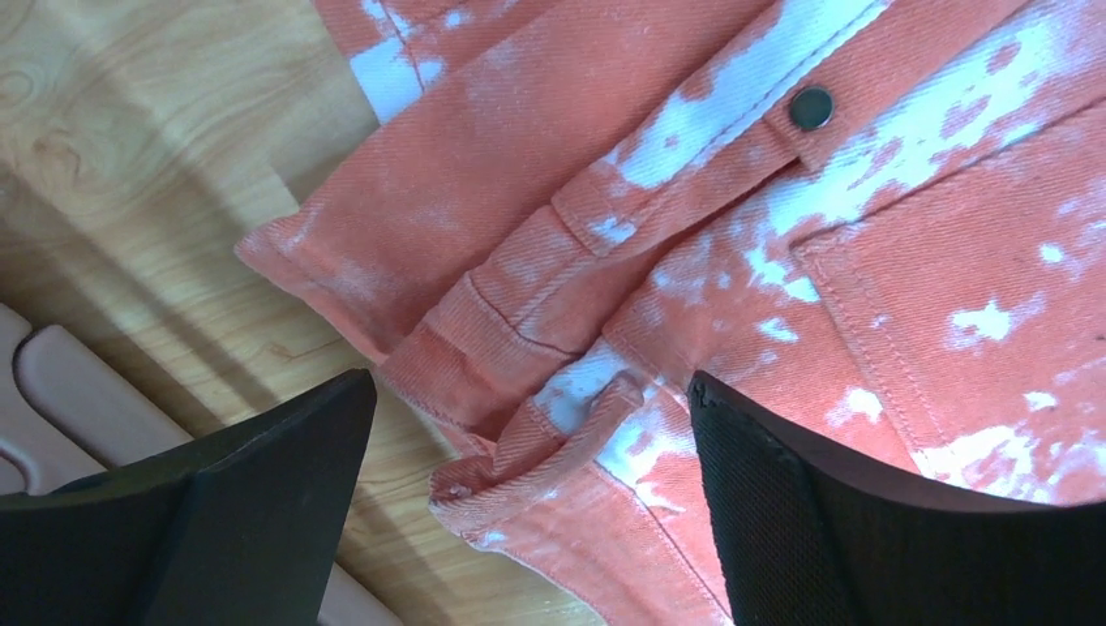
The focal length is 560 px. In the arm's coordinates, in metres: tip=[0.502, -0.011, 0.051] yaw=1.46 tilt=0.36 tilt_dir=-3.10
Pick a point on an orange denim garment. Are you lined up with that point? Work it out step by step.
Orange denim garment: pixel (783, 261)
Going straight down, the gripper lands at: (525, 383)
Error right in the image ~ 0.058 m
Error up in the image ~ 0.039 m
Image right, in the arm's axes = (cos(yaw), sin(yaw)) = (cos(1.46), sin(1.46)) = (0.111, 0.994)
Image up, in the arm's axes = (-sin(yaw), cos(yaw)) = (-0.994, 0.111)
Move = error right * image right + error up * image up = 0.058 * (0.111, 0.994) + 0.039 * (-0.994, 0.111) = (-0.032, 0.062) m
Target = tip + move = (0.502, -0.011) + (-0.032, 0.062) = (0.470, 0.051) m
Length of the move = sqrt((-0.032)**2 + 0.062**2) = 0.070 m
Lined up (within 0.02 m)? 0.070 >= 0.02, so no
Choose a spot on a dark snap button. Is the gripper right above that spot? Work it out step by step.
Dark snap button: pixel (811, 107)
Going straight down, the gripper lands at: (525, 383)
Error right in the image ~ 0.053 m
Error up in the image ~ 0.073 m
Image right, in the arm's axes = (cos(yaw), sin(yaw)) = (cos(1.46), sin(1.46)) = (0.111, 0.994)
Image up, in the arm's axes = (-sin(yaw), cos(yaw)) = (-0.994, 0.111)
Move = error right * image right + error up * image up = 0.053 * (0.111, 0.994) + 0.073 * (-0.994, 0.111) = (-0.067, 0.061) m
Target = tip + move = (0.502, -0.011) + (-0.067, 0.061) = (0.435, 0.050) m
Length of the move = sqrt((-0.067)**2 + 0.061**2) = 0.091 m
Lined up (within 0.02 m)? 0.091 >= 0.02, so no
